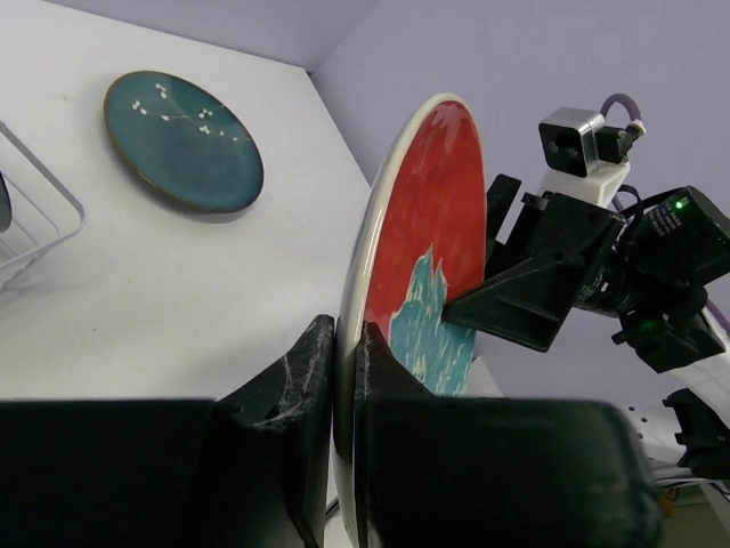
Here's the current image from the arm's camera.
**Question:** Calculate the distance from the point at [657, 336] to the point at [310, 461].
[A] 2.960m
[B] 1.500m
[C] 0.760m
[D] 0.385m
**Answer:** D

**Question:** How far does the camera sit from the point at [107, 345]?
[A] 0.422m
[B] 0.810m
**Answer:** A

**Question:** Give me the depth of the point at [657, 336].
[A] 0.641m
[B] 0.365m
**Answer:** B

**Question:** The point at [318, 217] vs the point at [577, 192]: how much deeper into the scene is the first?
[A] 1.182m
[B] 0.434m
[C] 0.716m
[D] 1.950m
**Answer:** B

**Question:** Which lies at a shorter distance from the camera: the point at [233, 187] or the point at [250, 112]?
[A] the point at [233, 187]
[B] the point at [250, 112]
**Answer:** A

